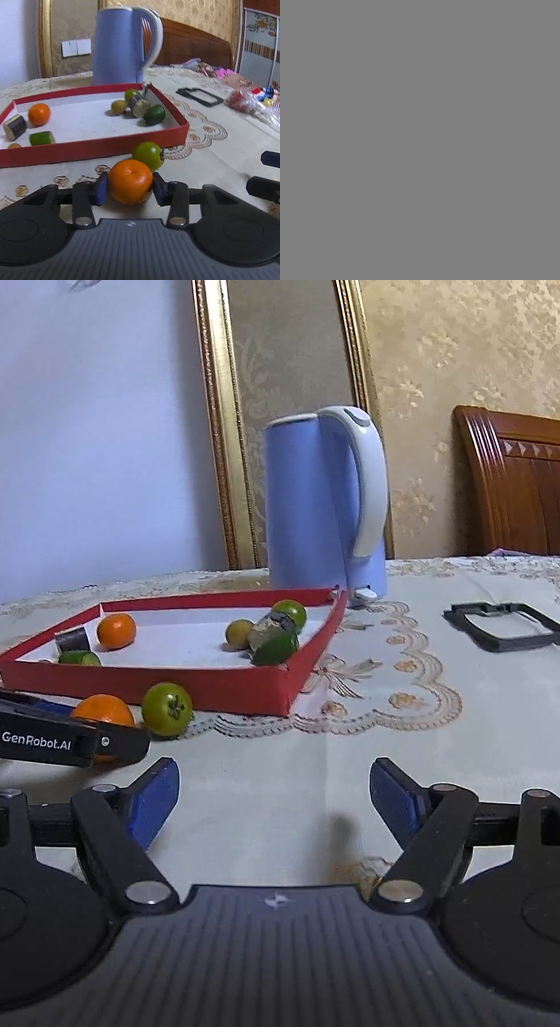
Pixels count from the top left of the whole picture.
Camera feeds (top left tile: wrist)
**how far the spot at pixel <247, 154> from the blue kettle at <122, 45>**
360 mm.

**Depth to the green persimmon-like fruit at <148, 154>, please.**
176 mm.

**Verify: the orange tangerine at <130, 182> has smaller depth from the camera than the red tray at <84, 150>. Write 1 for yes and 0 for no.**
1

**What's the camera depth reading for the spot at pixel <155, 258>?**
43 mm.

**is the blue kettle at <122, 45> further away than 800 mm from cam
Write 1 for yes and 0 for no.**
0

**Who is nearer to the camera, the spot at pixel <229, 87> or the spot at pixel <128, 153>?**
The spot at pixel <128, 153>.

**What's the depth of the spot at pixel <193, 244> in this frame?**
48 mm.

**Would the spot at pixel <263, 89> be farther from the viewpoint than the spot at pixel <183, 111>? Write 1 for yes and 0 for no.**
1

